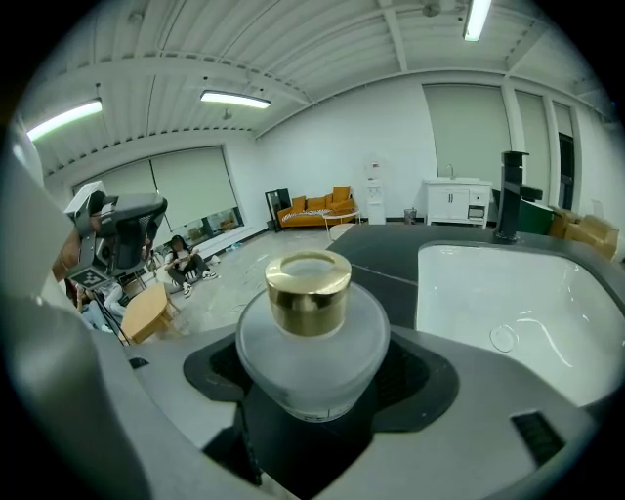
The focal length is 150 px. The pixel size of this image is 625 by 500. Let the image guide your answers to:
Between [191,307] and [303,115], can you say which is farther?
[303,115]

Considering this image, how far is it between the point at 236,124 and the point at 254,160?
3.418 ft

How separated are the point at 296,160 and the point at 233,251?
257.1cm

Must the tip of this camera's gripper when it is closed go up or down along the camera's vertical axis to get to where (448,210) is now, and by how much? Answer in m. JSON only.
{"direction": "up", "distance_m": 0.640}

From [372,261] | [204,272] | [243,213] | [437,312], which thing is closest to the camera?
[437,312]

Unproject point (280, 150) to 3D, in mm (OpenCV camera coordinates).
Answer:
(-847, -2518, 3217)

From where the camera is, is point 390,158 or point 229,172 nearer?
point 390,158

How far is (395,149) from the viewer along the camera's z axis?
2.005m

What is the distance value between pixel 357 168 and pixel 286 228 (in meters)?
2.297

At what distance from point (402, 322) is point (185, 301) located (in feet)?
8.382

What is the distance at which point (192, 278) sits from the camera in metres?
2.029

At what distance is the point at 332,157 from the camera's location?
268.0 centimetres

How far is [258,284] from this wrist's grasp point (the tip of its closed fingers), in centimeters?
181.3

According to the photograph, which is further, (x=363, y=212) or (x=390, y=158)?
(x=363, y=212)

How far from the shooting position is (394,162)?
6.963 feet

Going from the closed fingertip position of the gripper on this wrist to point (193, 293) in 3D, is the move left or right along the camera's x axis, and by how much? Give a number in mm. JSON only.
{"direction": "left", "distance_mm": 1810}

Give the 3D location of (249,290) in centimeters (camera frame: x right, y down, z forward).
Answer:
(-78.3, 46.5, 166.1)

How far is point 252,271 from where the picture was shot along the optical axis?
207.8cm

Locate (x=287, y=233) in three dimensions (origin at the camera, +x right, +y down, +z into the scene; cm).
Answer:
(-64.2, -42.5, 344.1)

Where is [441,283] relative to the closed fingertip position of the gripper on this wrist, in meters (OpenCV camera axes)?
(0.190, -0.007, 0.066)

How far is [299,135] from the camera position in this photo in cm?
279.5

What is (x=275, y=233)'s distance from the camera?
3722 millimetres

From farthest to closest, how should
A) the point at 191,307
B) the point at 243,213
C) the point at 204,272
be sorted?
the point at 243,213, the point at 204,272, the point at 191,307

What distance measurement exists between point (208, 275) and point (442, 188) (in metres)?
3.754

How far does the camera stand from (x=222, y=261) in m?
2.761

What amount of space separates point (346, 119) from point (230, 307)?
349.4cm

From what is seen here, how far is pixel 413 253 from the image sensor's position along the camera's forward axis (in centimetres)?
23.2
